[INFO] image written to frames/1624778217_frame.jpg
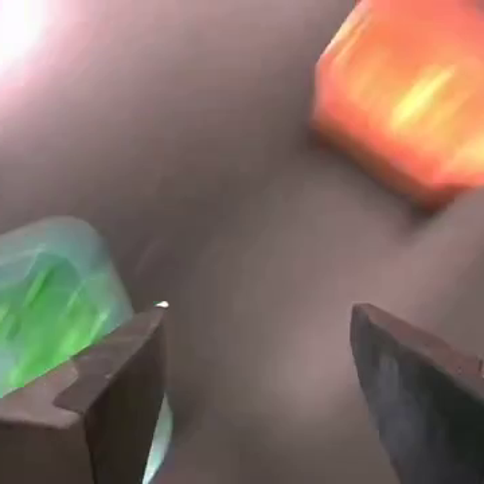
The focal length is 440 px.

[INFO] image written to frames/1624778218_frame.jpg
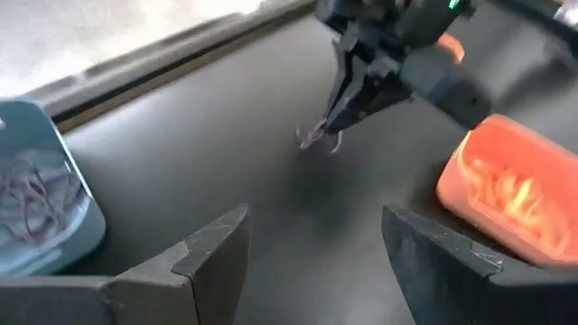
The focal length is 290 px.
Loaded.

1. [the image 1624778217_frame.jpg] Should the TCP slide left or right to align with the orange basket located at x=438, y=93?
right
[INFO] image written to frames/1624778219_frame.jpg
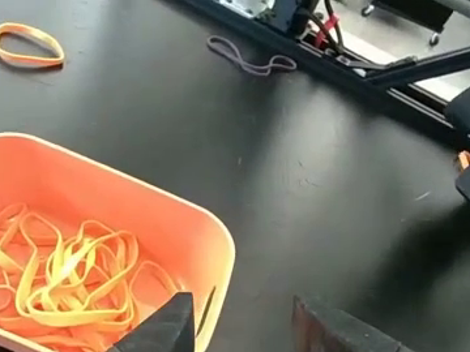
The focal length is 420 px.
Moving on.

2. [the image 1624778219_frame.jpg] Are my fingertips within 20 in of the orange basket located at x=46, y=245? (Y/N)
Y
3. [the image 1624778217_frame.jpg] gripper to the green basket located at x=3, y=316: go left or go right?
left
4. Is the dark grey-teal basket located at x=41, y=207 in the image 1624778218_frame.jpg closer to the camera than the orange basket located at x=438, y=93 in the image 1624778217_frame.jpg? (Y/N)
Y
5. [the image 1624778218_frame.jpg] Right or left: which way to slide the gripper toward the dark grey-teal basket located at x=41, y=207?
left
